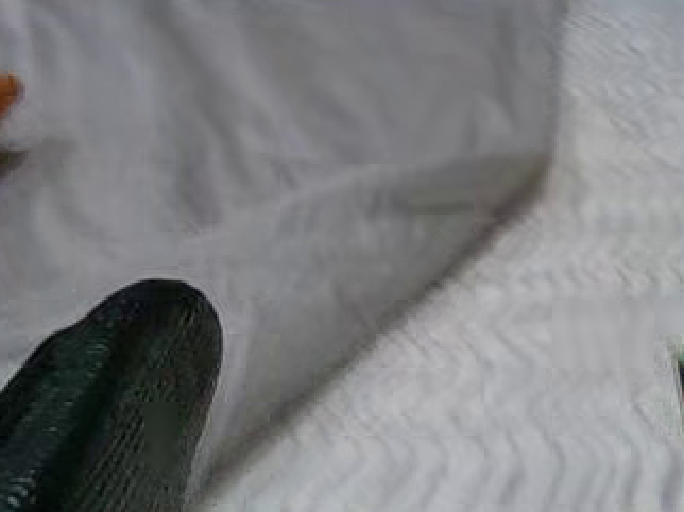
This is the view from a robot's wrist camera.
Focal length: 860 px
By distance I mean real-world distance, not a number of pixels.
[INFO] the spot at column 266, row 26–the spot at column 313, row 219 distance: 42.1 cm
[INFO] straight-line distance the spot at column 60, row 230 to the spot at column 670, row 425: 41.9 cm
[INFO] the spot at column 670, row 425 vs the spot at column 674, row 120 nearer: the spot at column 670, row 425
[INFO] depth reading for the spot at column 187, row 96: 75.9 cm
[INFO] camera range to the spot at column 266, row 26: 87.4 cm
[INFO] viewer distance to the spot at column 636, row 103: 71.7 cm
